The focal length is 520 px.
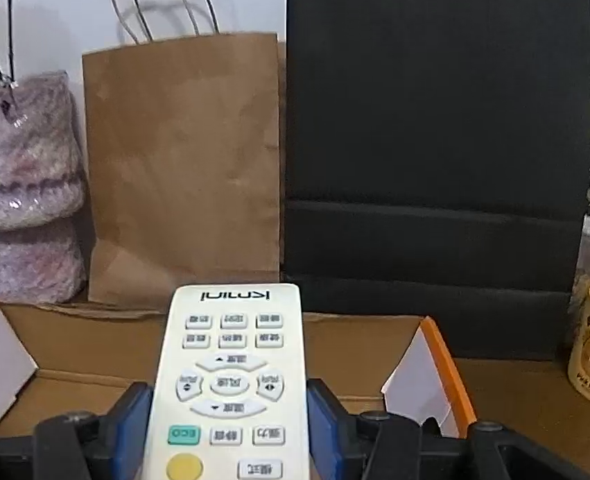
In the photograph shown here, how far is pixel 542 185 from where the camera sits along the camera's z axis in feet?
1.257

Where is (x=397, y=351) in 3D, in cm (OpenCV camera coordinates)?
(7.4, 7.8, 35.6)

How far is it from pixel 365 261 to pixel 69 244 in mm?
310

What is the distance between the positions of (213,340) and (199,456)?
4.4cm

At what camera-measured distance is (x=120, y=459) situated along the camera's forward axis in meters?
0.090

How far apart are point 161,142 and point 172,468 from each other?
39.7 centimetres

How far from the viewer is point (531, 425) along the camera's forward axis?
0.339 meters

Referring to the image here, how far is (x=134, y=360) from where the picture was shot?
369mm

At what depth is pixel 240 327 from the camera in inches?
6.18

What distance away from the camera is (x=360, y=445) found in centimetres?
9.9

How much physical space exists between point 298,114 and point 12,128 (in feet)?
0.868

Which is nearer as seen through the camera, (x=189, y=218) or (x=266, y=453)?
(x=266, y=453)

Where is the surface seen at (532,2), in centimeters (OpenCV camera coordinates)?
(19.2, -18.7, 34.4)

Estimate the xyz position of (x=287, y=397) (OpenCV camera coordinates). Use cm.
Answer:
(-0.1, 4.1, 13.1)

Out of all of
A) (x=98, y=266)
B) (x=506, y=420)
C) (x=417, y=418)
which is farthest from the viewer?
(x=98, y=266)

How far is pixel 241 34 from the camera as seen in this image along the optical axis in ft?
1.433

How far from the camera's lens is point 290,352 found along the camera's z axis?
0.481ft

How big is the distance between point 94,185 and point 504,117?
1.304 ft

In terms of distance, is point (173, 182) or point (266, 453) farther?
point (173, 182)

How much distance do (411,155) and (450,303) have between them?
12.8cm

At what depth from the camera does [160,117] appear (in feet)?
1.518

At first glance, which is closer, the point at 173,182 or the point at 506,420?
the point at 506,420

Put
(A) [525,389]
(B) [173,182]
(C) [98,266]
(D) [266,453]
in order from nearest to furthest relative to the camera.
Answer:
(D) [266,453] < (A) [525,389] < (B) [173,182] < (C) [98,266]
